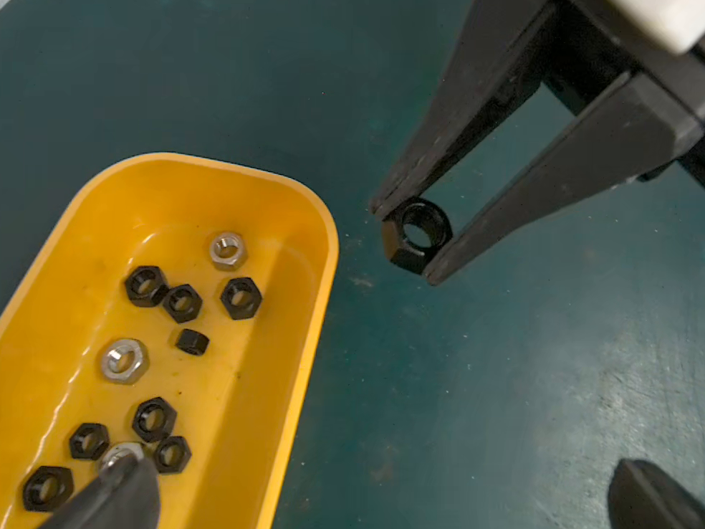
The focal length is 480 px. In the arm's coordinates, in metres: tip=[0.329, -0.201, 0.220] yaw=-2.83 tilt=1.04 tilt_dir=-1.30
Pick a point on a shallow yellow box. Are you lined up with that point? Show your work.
Shallow yellow box: pixel (269, 393)
Spot straight below the gripper: (359, 521)
Offset right in the picture ≈ -0.058 m
Offset up in the picture ≈ 0.065 m
Picture right, in the arm's axes = (cos(yaw), sin(yaw)) = (cos(-2.83), sin(-2.83)) = (-0.952, -0.307)
Picture up, in the arm's axes = (-sin(yaw), cos(yaw)) = (0.307, -0.952)
Move = offset right * picture right + offset up * picture up = -0.058 * (-0.952, -0.307) + 0.065 * (0.307, -0.952) = (0.075, -0.044) m
New position = tip + move = (0.329, -0.201) + (0.075, -0.044) = (0.404, -0.245) m
Length of the move = sqrt(0.075^2 + (-0.044)^2) = 0.087 m
Lined up (within 0.02 m)? 0.087 >= 0.02, so no
